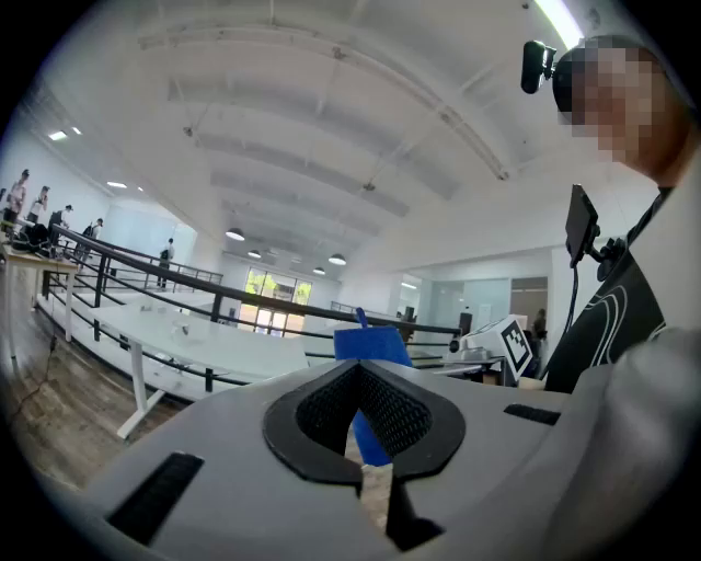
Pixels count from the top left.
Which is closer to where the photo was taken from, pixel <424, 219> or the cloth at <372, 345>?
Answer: cloth at <372, 345>
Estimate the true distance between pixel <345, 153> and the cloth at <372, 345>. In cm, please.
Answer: 367.7
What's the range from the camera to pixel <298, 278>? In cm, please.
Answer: 679.6
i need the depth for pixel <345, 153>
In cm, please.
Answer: 279.5
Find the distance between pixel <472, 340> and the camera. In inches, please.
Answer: 7.5
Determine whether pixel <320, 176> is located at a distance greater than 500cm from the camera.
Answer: No.
